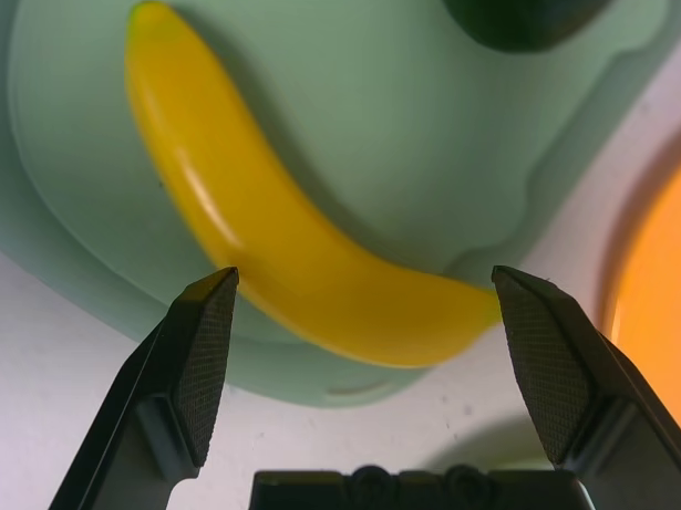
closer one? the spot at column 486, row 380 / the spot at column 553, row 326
Closer: the spot at column 553, row 326
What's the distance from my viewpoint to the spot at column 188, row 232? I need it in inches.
It's about 6.4 inches away.
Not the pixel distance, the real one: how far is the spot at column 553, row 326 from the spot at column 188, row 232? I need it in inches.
roughly 4.9 inches
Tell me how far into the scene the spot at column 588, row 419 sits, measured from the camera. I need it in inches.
It's 3.1 inches away.
